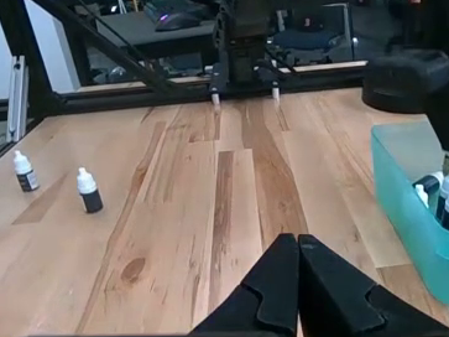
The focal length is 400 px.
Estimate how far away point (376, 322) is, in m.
0.061
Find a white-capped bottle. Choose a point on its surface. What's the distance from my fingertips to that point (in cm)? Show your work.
Where the fingertips would meet: at (299, 250), depth ≈ 10.9 cm
White-capped bottle: at (25, 174), depth ≈ 46.9 cm
Ahead = object depth - fingertip depth = 46.9 - 10.9 = 36.0 cm
Right of the fingertips ≈ -28.7 cm
Down from the fingertips ≈ -2.7 cm
Total distance = √(ahead² + right² + down²) = √(36.0² + (-28.7)² + (-2.7)²) = 46.1 cm
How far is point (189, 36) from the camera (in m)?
1.035
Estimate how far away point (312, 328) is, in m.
0.083
